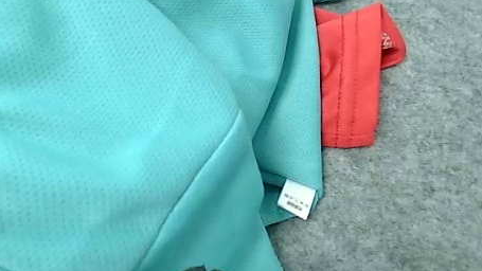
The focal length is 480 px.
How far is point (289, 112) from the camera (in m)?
0.200
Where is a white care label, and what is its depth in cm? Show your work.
Location: (297, 199)
Edges: (281, 193), (311, 205)
Apparent size = √((311 - 281)² + (205 - 193)²) = 32 px
True size ≈ 1.3 cm
Distance = focal length × true size / apparent size = 480 × 1.3 / 32 = 19.5 cm
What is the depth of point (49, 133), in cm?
11.1
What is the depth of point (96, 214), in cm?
11.2
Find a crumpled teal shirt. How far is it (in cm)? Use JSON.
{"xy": [87, 105], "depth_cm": 12.0}
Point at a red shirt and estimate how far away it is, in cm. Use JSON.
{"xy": [353, 72], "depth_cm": 21.0}
